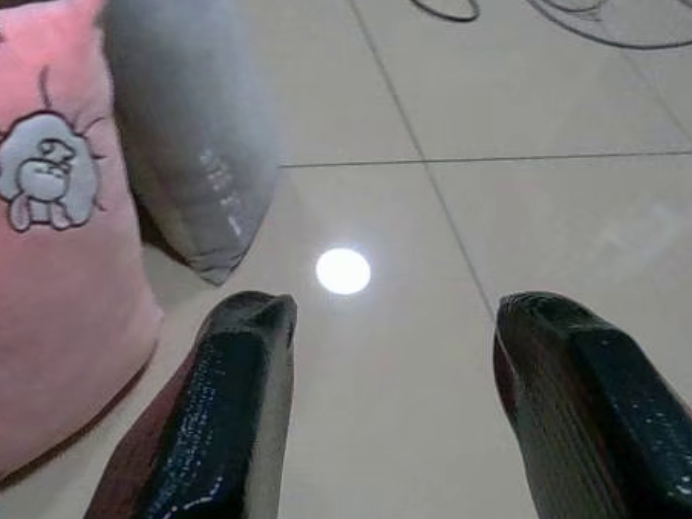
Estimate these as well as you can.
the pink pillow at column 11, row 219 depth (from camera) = 0.385 metres
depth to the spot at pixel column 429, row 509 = 0.626 metres
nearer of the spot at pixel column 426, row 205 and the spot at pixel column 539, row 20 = the spot at pixel column 426, row 205
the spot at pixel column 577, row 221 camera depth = 0.913 metres
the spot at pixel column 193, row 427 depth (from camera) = 0.062 metres
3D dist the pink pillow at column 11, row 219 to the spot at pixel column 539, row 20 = 1.116 metres
